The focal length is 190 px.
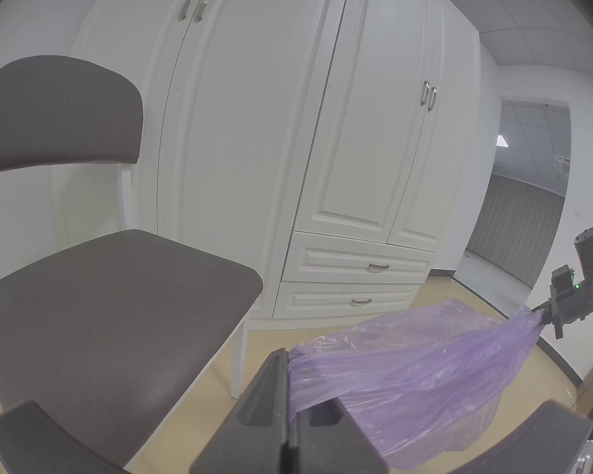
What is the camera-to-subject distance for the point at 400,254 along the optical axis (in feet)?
2.51

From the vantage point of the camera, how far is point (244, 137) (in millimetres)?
456

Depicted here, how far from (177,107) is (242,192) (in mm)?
286

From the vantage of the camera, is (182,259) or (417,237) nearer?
(182,259)

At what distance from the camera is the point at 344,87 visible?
1.549ft

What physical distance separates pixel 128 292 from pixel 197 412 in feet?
1.47

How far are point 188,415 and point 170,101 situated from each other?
0.83 meters

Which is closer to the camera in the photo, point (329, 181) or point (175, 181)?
point (175, 181)

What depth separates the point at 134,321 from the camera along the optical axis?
0.15 meters

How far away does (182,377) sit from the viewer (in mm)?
121

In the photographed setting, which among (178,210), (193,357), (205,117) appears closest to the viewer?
(193,357)

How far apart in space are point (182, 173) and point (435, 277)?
2436 millimetres

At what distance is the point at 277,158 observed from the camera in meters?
0.50

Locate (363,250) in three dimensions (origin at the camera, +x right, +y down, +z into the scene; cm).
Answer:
(25.1, 4.8, 69.5)

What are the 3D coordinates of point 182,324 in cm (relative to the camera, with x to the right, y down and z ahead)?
(-12.1, 9.0, 16.7)

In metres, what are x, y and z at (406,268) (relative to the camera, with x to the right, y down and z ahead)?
(0.518, 0.139, 0.815)

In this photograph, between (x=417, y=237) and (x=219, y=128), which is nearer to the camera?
(x=219, y=128)

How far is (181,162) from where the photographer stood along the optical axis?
1.407 feet

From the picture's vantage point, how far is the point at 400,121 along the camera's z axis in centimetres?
55.7

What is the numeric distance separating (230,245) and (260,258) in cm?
10.2

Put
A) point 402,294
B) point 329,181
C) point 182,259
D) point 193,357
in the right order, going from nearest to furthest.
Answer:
point 193,357
point 182,259
point 329,181
point 402,294

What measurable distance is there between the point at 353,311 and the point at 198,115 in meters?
0.93

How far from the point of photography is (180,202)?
463 millimetres
